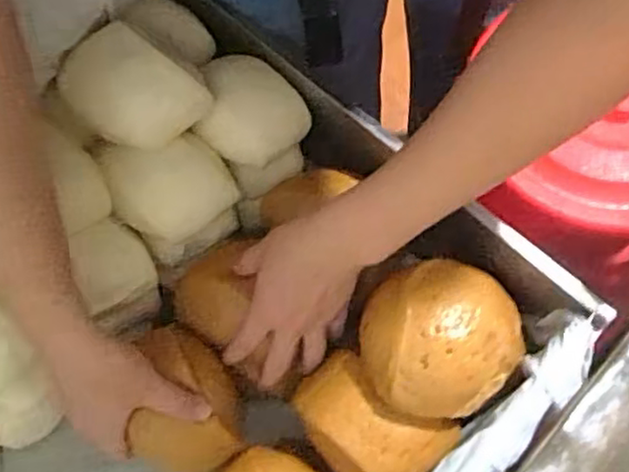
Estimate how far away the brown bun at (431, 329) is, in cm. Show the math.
Endpoints: (357, 339), (523, 339)
Real span ≈ 12.0 cm
Span in the image = 523 - 357 = 166 px
Focal length ≈ 690 px
Distance = focal length · real span / span in the image = 690 · 12.0 / 166 = 49.9 cm
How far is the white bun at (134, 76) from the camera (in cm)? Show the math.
Endpoints: (73, 49), (188, 129)
Real span ≈ 10.7 cm
Span in the image = √((188 - 73)² + (129 - 49)²) = 140 px
Distance = focal length · real span / span in the image = 690 · 10.7 / 140 = 52.7 cm
